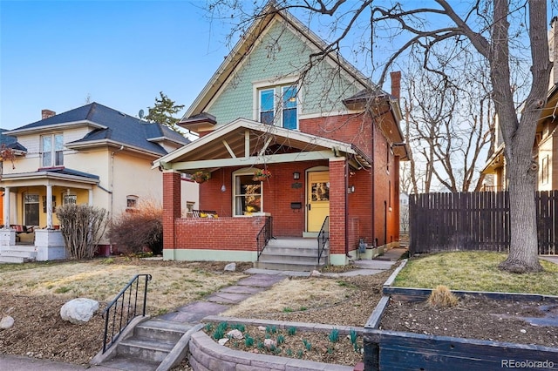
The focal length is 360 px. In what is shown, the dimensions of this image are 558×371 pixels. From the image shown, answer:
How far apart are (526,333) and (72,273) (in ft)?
34.3

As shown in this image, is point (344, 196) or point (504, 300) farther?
point (344, 196)

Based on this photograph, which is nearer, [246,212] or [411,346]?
[411,346]

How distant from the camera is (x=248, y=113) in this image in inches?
551

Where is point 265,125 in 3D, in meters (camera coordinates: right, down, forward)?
(-0.33, -1.45, 8.68)

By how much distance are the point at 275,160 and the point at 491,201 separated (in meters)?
6.44

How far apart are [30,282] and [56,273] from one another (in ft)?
3.86

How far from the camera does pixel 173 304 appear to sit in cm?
670

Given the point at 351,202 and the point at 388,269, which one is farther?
the point at 351,202

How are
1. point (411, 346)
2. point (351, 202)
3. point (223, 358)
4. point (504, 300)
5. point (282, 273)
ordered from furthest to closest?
point (351, 202)
point (282, 273)
point (504, 300)
point (223, 358)
point (411, 346)

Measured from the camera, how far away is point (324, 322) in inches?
193

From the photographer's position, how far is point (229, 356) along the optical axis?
3.98 metres

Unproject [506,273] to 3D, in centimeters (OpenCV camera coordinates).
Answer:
(426, 164, 669)

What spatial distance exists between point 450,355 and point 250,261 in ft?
26.3

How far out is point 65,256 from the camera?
48.6 feet

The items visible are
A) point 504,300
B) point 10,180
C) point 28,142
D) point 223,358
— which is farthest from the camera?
point 28,142

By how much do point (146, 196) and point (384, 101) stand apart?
12784 millimetres

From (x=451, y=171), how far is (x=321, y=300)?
67.4ft

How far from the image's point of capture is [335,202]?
32.7ft

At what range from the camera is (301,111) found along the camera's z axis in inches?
517

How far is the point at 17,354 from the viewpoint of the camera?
5.32m

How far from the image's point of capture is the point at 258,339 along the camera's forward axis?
4441 mm

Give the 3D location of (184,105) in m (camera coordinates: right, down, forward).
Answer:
(-10.89, -9.18, 41.25)
